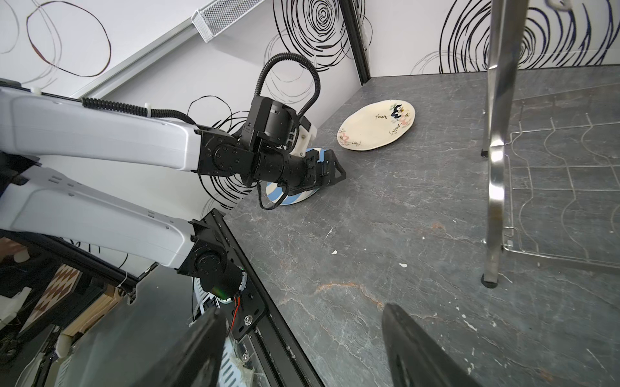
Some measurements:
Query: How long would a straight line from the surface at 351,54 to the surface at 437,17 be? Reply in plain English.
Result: approx 0.288 meters
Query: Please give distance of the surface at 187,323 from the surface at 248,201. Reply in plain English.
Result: That's roughly 0.312 meters.
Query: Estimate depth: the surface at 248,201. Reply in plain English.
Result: It's 0.641 meters away.
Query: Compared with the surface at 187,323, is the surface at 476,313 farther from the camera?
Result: No
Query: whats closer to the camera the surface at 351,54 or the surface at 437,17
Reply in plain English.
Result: It's the surface at 437,17.
